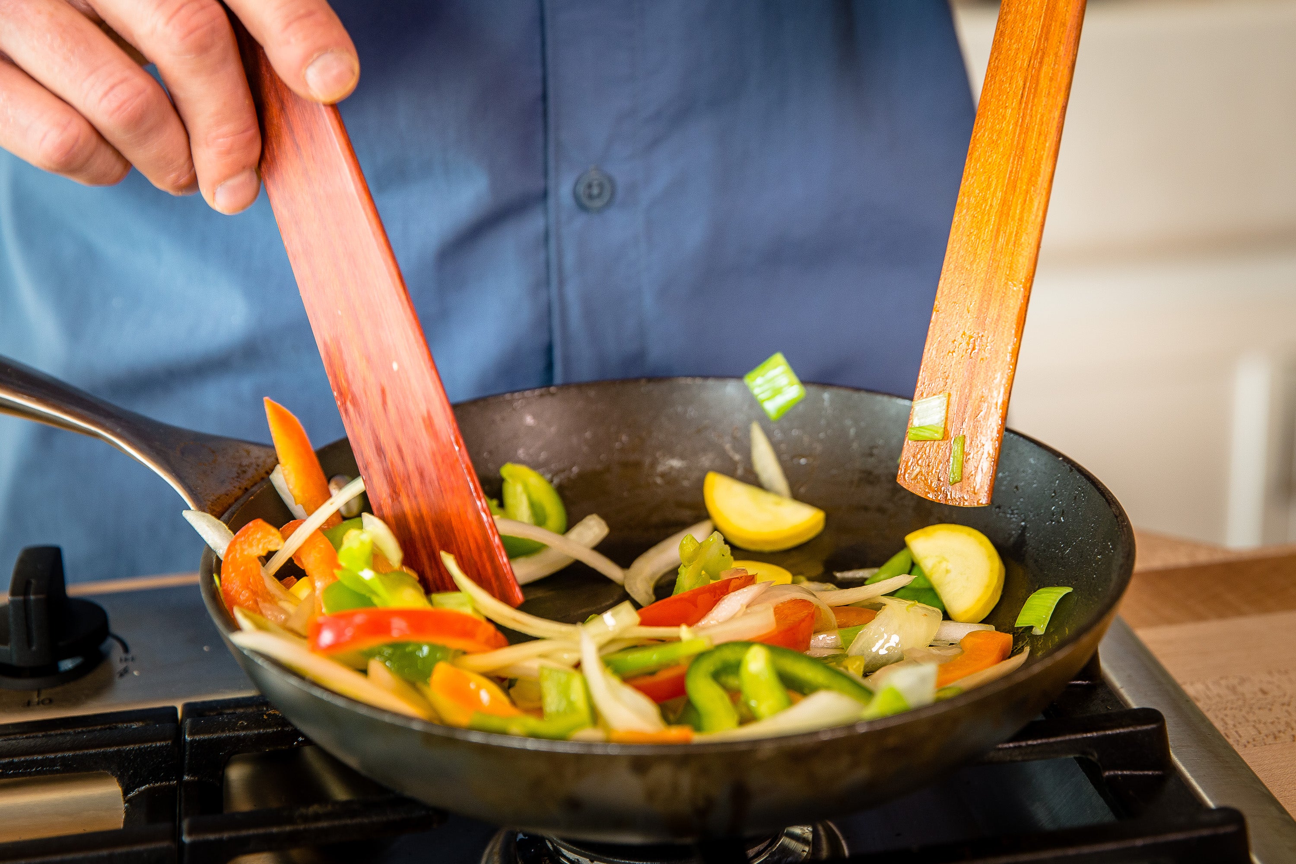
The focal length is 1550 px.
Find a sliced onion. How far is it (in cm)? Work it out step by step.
Location: (325, 671)
Endpoints: (230, 635), (432, 718)
Apparent span = √((432 - 230)² + (718 - 635)²) = 218 px
True span ≈ 6.1 cm
Depth = focal length · true span / apparent span = 1550 · 6.1 / 218 = 43.4 cm
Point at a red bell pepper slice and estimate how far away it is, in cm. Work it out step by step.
Location: (403, 631)
Endpoints: (312, 628), (502, 633)
Apparent span = √((502 - 312)² + (633 - 628)²) = 190 px
True span ≈ 5.4 cm
Depth = focal length · true span / apparent span = 1550 · 5.4 / 190 = 44.1 cm
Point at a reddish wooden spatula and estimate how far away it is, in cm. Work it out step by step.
Location: (370, 338)
Endpoints: (240, 27), (509, 602)
Apparent span = √((509 - 240)² + (602 - 27)²) = 635 px
True span ≈ 21.0 cm
Depth = focal length · true span / apparent span = 1550 · 21.0 / 635 = 51.3 cm
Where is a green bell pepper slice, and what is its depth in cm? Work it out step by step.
Location: (782, 662)
Endpoints: (684, 685), (866, 687)
Apparent span = √((866 - 684)² + (687 - 685)²) = 182 px
True span ≈ 5.2 cm
Depth = focal length · true span / apparent span = 1550 · 5.2 / 182 = 44.3 cm
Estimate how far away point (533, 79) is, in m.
0.665
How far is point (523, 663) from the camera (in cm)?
47.2
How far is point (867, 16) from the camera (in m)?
0.705
